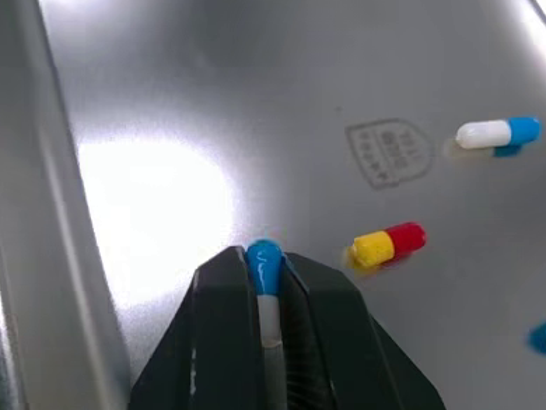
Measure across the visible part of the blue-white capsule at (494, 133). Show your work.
Real span ≈ 2.3 cm
Edges: (456, 136), (539, 130)
Apparent span = √((539 − 456)² + (136 − 130)²) = 83 px
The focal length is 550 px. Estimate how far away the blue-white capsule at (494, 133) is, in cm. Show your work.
Distance = focal length × real span ÷ apparent span = 550 × 2.3 ÷ 83 = 15.2 cm
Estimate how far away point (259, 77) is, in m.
0.16
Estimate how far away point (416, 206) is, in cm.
14.6
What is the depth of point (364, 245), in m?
0.13
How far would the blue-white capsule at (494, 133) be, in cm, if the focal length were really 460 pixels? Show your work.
Distance = focal length × real span ÷ apparent span = 460 × 2.3 ÷ 83 = 12.7 cm
